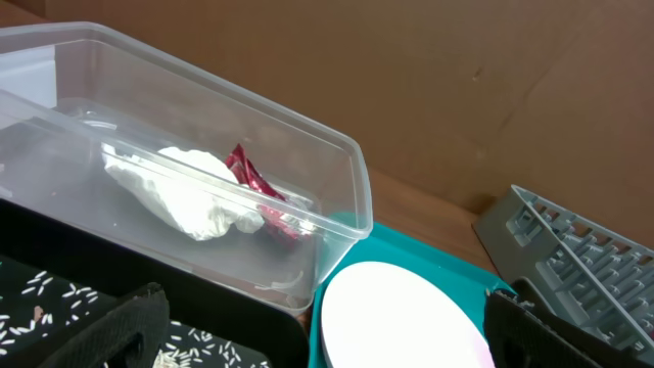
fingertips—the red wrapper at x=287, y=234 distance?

Approximately 15.8 centimetres.

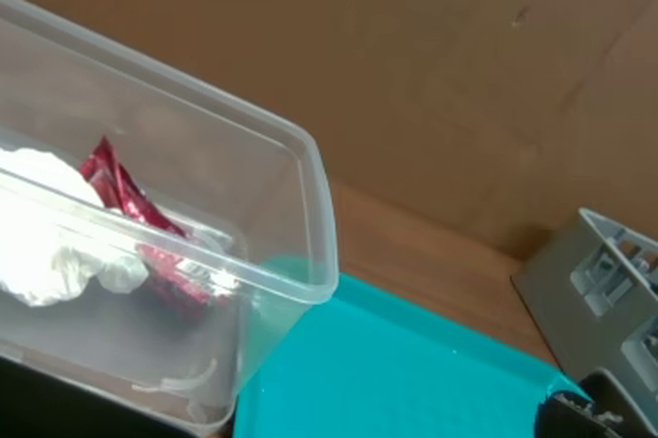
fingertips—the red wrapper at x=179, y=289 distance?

Approximately 15.8 centimetres.

